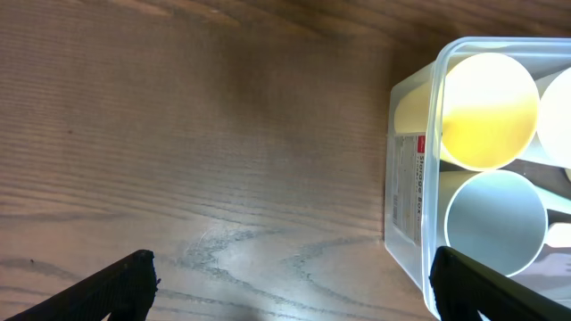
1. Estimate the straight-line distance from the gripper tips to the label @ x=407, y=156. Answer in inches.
about 6.3 inches
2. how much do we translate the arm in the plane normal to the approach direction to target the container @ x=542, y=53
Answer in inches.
right by 6.6 inches, then up by 2.1 inches
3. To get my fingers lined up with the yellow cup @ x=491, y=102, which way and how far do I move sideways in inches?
right by 6.1 inches
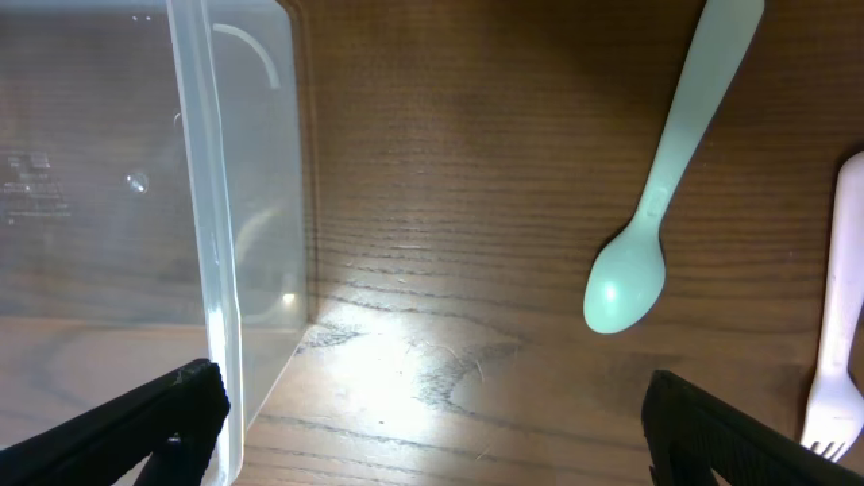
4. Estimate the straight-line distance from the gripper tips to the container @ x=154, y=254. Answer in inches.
about 7.8 inches
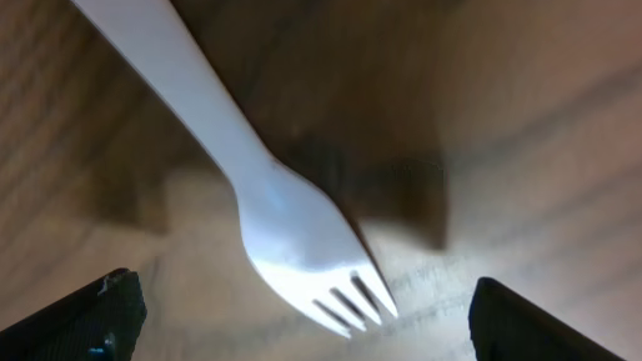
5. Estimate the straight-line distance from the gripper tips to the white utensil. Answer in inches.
about 0.7 inches
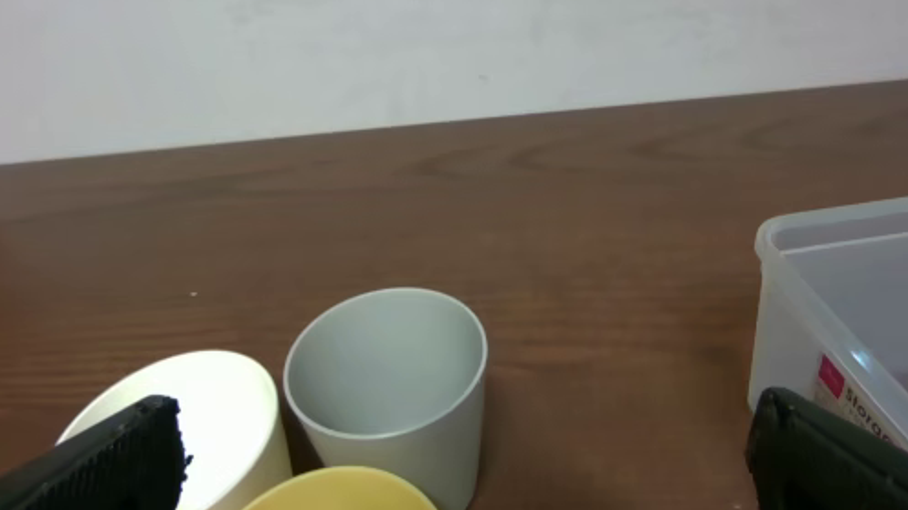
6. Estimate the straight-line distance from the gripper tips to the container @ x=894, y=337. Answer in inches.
about 10.9 inches
